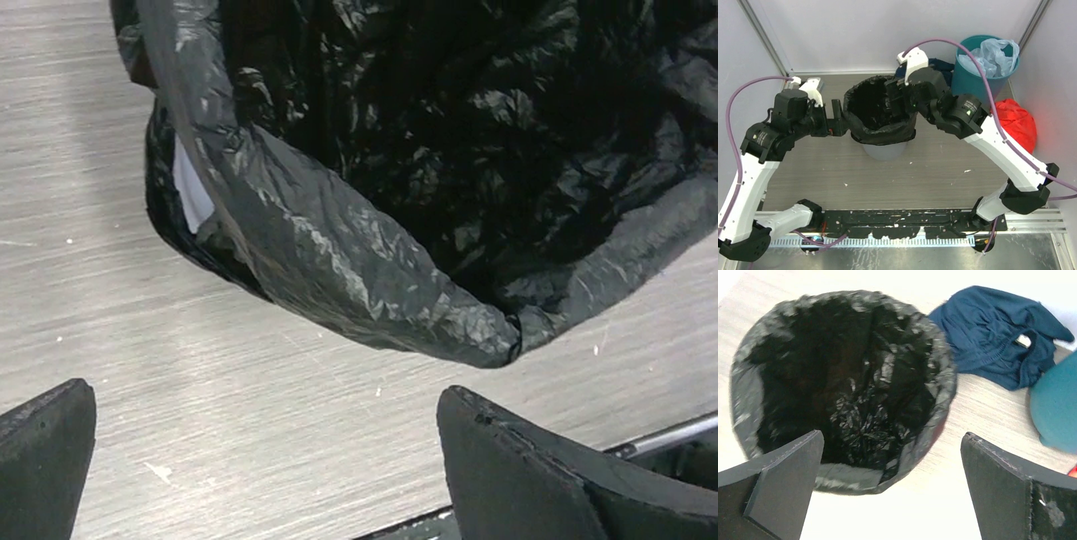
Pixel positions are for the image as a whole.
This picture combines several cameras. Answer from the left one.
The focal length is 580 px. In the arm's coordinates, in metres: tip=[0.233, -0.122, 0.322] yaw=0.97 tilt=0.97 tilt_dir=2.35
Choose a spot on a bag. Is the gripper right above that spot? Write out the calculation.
Bag: at (404, 174)
Spot straight below the gripper: (162, 374)
Error right in the image ~ 0.160 m
Error up in the image ~ 0.143 m
Image right, in the arm's axes = (cos(yaw), sin(yaw)) = (cos(0.97), sin(0.97)) = (0.565, 0.825)
Image up, in the arm's axes = (-sin(yaw), cos(yaw)) = (-0.825, 0.565)
Move = error right * image right + error up * image up = 0.160 * (0.565, 0.825) + 0.143 * (-0.825, 0.565) = (-0.028, 0.213) m
Goal = tip + move = (0.233, -0.122) + (-0.028, 0.213) = (0.205, 0.091) m
Length of the move = sqrt((-0.028)**2 + 0.213**2) = 0.215 m
Lined up (within 0.02 m)? 0.215 >= 0.02, so no
